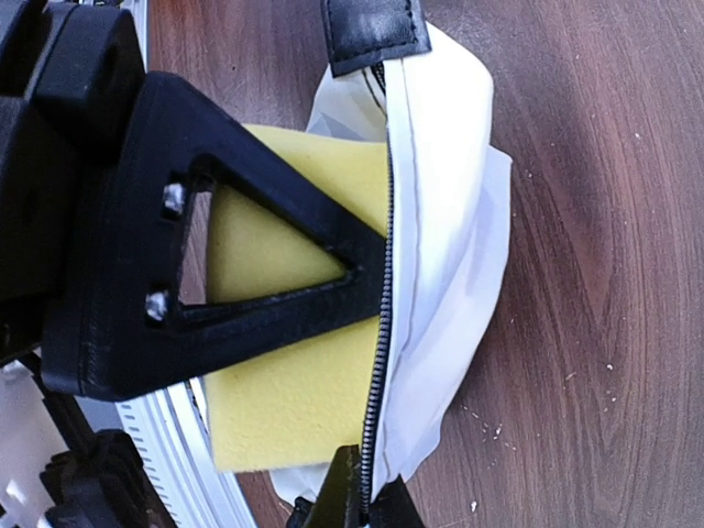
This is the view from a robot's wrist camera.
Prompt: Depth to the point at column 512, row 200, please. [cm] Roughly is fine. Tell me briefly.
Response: In camera coordinates, the point at column 512, row 200 has a depth of 18 cm.

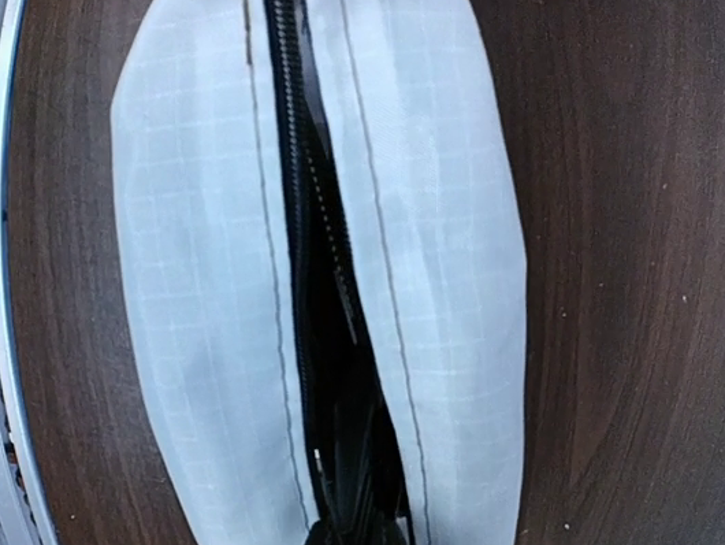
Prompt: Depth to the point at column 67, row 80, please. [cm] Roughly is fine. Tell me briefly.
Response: In camera coordinates, the point at column 67, row 80 has a depth of 16 cm.

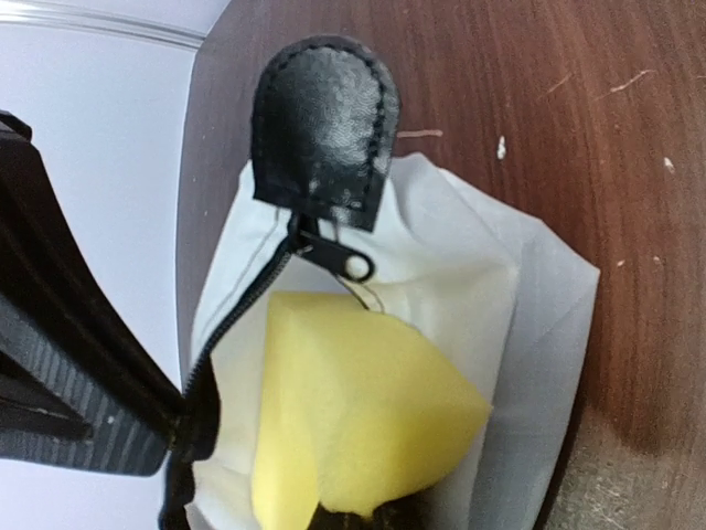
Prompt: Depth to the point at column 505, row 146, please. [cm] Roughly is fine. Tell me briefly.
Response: In camera coordinates, the point at column 505, row 146 has a depth of 13 cm.

